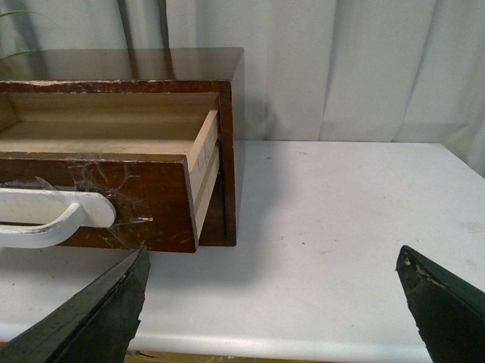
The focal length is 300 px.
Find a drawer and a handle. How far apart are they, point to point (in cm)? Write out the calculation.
Drawer: pixel (143, 203), depth ≈ 20.1 cm
Handle: pixel (45, 216), depth ≈ 21.1 cm
Gap across the image ≈ 7.4 cm
Depth gap = 21.1 - 20.1 = 1.0 cm
Straight-line distance = √(gap across the image² + depth gap²) = √(7.4² + 1.0²) = 7.5 cm
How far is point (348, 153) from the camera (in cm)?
63.1
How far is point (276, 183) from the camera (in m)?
0.54
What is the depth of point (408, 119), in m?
0.63
